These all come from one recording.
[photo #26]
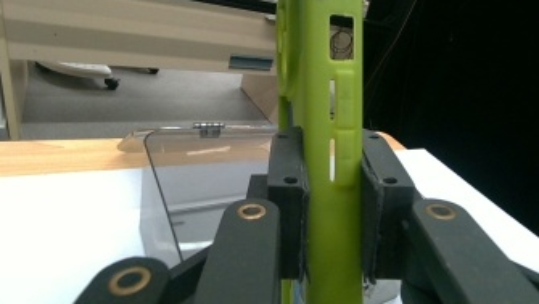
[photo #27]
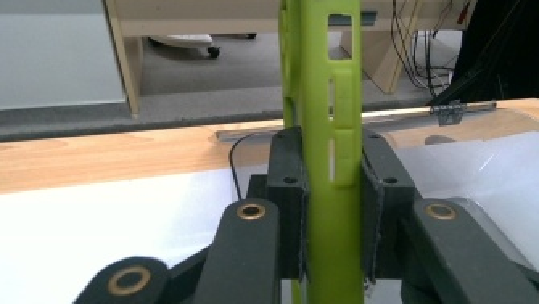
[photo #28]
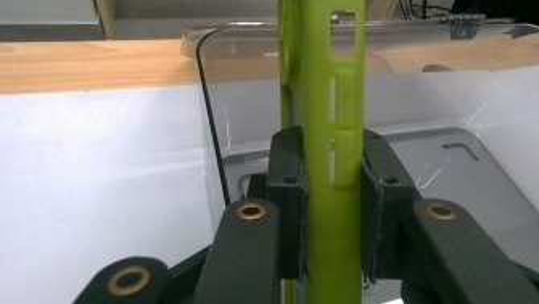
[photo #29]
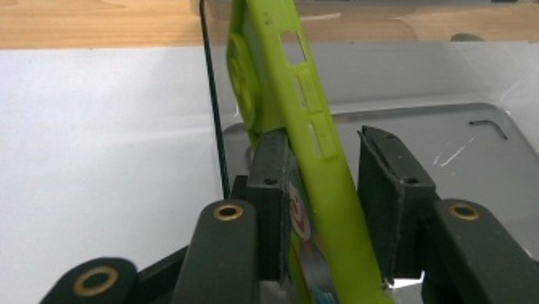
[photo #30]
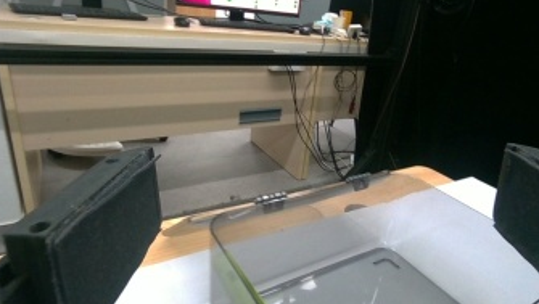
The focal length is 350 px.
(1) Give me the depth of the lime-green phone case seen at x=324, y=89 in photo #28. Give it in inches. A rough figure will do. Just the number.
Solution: 3
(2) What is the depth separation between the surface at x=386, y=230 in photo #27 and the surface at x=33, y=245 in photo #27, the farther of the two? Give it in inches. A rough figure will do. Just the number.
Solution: 7
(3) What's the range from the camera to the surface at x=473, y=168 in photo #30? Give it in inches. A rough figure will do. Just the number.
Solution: 54
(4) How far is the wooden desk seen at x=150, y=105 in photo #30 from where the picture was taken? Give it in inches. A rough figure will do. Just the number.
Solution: 53
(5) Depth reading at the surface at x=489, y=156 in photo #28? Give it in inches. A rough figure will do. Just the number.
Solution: 11
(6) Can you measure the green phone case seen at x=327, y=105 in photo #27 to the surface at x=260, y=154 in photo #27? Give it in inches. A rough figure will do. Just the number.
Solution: 5
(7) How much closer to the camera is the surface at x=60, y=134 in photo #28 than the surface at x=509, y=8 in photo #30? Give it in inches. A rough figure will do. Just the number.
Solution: 36
